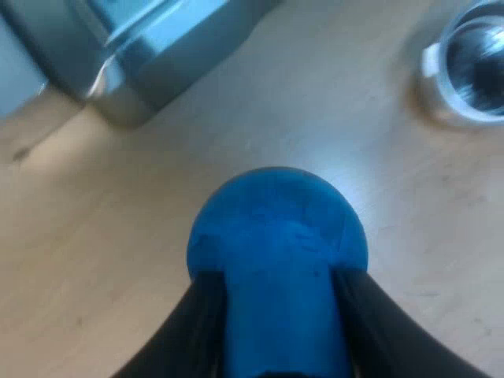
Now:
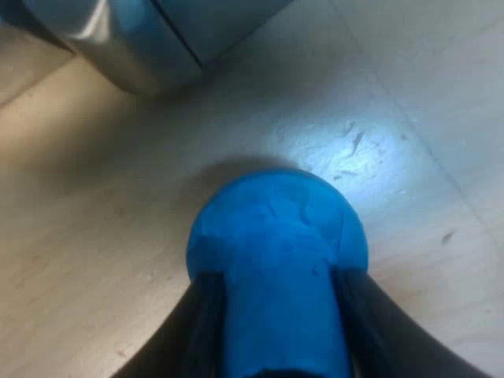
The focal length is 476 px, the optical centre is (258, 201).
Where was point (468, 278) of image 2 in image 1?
hidden
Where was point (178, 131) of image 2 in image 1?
[146, 150]
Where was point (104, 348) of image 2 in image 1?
[101, 291]
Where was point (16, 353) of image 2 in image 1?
[44, 297]
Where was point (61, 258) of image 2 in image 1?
[74, 232]
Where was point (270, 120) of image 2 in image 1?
[202, 140]
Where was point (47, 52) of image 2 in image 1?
[68, 104]
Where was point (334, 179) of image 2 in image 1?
hidden
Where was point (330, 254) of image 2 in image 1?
moved
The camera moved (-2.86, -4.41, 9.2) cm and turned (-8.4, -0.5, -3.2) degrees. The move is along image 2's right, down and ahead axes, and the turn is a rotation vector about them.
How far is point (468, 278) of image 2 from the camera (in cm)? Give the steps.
Match in image 1: hidden, so can't triangulate
Estimated depth ≈ 16.5 cm
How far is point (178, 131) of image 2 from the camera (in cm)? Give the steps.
Match in image 1: (146, 150)
Lens distortion: small
Without the rotation = (146, 150) rotated by (8.4, 0.5, 3.2) degrees = (152, 72)
Shift in y = 72 − 131 = -59 px
Pixels from centre = 72 − 201 = -129 px
Depth = (focal length × move down − pixels from centre × move ahead) ÷ shift = (476 × (-4.41) − (-129) × 9.2) ÷ (-59) = (-2099.16 − (-1186.8)) ÷ (-59) = -912.36 ÷ (-59) = 15.5 cm
